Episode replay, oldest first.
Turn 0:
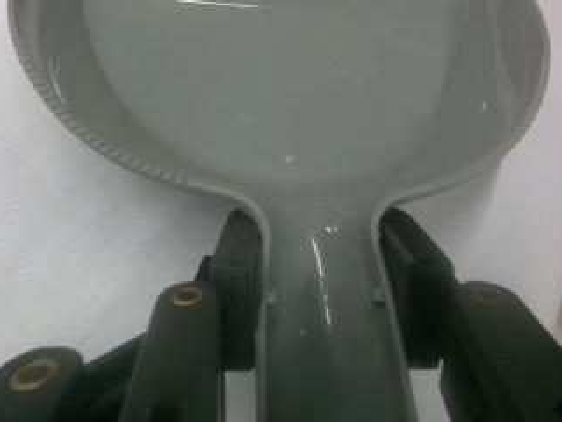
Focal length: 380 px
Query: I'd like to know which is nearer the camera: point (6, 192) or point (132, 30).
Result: point (6, 192)
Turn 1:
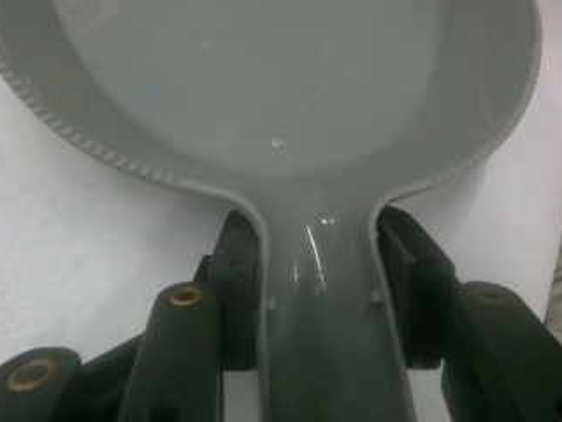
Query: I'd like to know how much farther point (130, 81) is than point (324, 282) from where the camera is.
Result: 4.8 cm
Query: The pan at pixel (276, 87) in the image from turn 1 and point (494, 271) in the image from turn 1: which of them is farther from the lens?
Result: the pan at pixel (276, 87) in the image from turn 1
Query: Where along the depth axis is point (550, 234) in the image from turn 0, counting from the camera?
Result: 14.1 cm
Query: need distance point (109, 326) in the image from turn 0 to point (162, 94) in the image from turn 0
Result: 8.5 cm
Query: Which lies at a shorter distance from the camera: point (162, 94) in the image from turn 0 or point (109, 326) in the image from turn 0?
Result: point (109, 326) in the image from turn 0
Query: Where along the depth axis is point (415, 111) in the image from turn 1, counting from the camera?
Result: 15.4 cm
